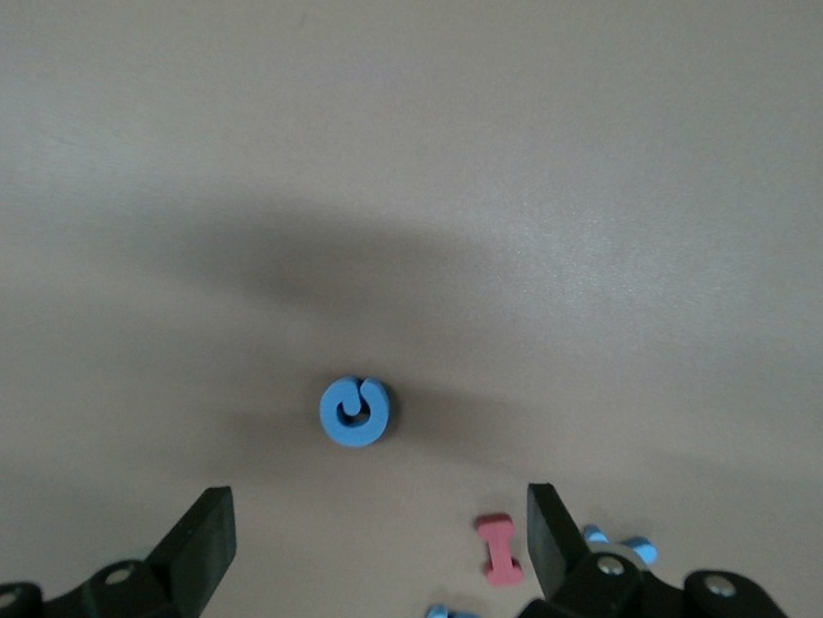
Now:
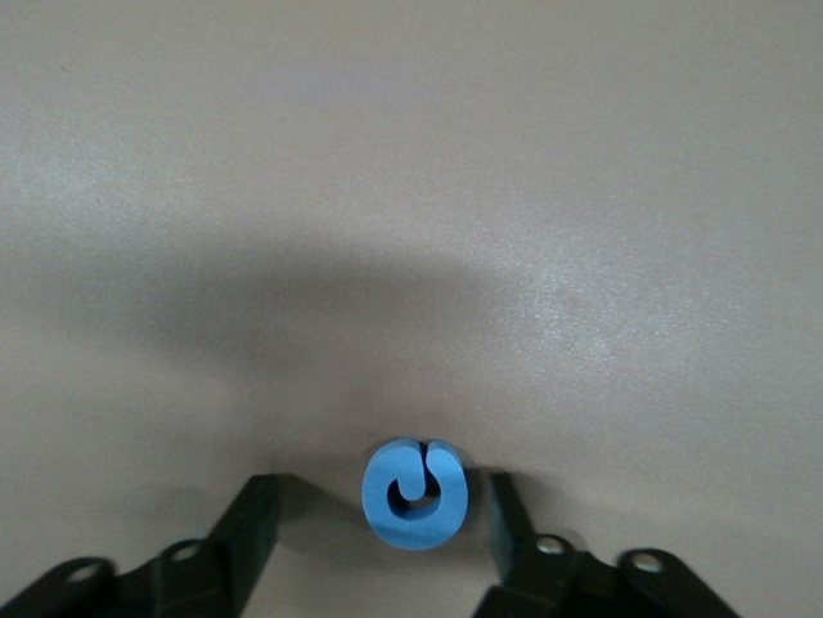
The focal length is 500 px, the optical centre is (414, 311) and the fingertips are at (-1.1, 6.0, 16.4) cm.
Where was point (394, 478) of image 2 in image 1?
[340, 401]
